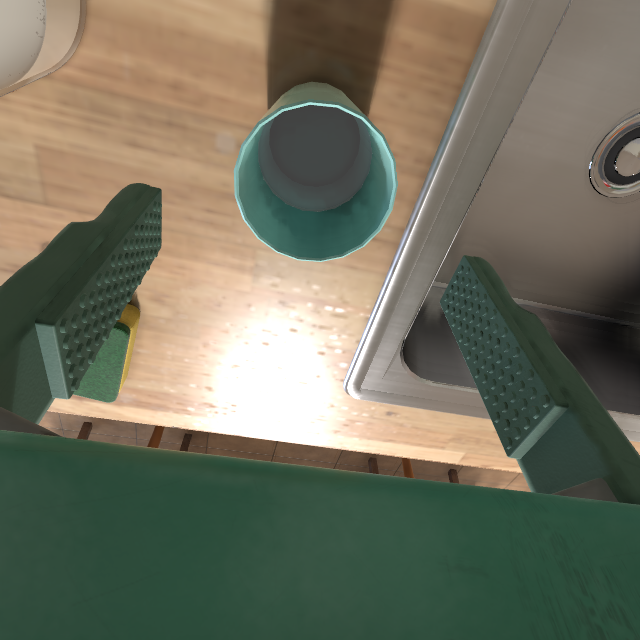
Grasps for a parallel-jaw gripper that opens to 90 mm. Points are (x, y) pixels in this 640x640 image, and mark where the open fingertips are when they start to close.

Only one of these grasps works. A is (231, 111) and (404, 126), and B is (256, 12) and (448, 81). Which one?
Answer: A

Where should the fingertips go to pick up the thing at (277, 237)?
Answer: [[227, 179], [397, 196]]

